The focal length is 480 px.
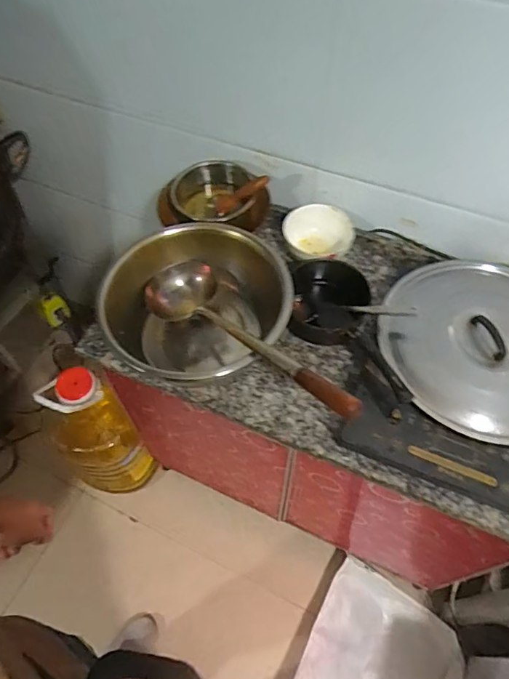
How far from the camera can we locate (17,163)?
104.6cm

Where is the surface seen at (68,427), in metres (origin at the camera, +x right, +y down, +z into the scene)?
(-0.534, 0.251, 1.383)

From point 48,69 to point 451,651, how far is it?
1.621 metres

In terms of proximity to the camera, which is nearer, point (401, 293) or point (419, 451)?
point (419, 451)

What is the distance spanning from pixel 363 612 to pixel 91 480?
0.773 meters

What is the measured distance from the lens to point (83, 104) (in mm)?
916

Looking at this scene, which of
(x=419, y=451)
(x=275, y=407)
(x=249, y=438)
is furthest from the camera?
(x=249, y=438)

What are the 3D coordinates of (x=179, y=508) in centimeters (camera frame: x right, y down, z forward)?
(-20.9, 47.5, 135.7)

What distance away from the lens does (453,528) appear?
79.1 centimetres

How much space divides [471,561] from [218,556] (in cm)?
68.7

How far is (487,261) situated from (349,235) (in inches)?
9.31

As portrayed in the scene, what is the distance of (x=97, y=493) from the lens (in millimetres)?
1352

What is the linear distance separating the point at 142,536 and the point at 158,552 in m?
0.061

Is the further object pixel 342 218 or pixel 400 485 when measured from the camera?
pixel 342 218

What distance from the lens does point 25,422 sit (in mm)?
1434

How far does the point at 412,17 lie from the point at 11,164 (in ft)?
2.830

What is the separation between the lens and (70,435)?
1.383m

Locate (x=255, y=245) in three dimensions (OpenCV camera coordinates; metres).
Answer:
(0.002, -0.156, 0.800)

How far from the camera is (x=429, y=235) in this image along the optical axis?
34.10 inches

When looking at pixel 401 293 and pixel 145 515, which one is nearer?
pixel 401 293

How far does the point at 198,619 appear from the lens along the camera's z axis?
126.3 cm

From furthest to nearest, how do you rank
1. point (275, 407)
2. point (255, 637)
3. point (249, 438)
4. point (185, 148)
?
point (255, 637)
point (185, 148)
point (249, 438)
point (275, 407)

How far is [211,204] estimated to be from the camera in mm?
885
